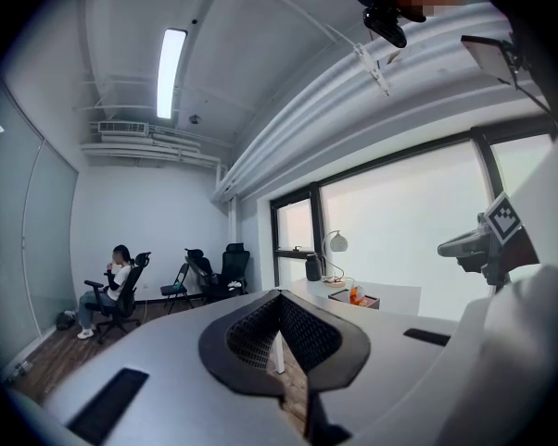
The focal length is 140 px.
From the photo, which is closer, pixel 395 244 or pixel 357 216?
pixel 395 244

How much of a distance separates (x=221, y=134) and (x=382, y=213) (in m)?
2.996

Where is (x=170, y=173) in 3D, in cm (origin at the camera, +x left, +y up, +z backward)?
(216.8, 98.9, -229.1)

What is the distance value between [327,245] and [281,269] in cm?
100.7

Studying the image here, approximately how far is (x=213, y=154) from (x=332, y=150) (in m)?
2.457

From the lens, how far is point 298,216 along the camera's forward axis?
196.0 centimetres

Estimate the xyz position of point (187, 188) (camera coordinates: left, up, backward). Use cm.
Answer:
(184.5, 70.4, -249.9)

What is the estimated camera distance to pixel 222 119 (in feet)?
6.770

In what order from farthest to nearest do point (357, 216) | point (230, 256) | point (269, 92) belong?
point (230, 256) > point (269, 92) > point (357, 216)

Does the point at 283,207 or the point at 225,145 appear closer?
the point at 283,207

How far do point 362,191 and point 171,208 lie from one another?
3.058m

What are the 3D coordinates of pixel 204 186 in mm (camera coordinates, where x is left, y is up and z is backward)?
(1580, 777, -2715)

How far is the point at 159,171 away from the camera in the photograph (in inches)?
85.33

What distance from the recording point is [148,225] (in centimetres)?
198.5

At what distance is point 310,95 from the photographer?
0.687 m

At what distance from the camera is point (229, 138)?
2.568 meters

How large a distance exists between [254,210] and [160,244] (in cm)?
185.4

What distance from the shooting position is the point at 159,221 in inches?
83.47

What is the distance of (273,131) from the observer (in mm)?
1017

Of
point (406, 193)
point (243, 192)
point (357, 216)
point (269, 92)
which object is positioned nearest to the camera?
point (406, 193)

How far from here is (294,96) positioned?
1.348 m

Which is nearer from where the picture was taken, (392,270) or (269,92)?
(392,270)

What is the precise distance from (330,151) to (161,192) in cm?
289.0
